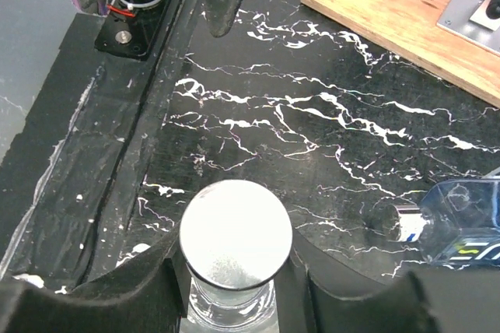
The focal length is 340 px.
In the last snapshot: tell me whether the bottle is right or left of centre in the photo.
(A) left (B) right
B
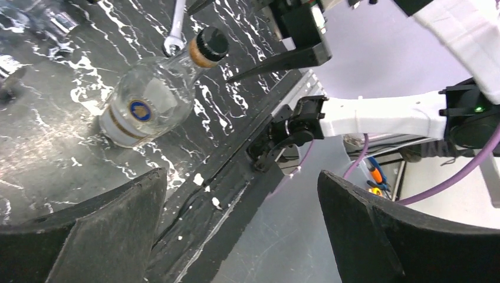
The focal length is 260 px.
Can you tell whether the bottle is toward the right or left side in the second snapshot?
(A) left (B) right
A
